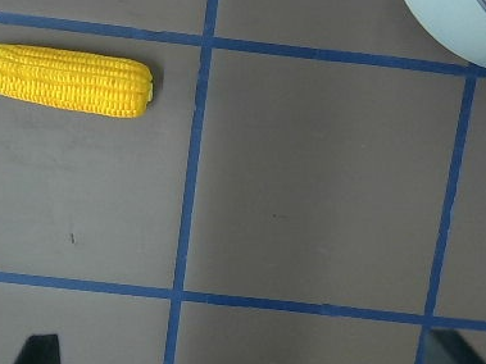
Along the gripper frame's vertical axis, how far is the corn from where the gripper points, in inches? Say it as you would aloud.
Three inches up.

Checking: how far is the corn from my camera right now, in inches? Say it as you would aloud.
Nineteen inches.

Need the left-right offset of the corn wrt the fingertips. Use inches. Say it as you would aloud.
Five inches left.

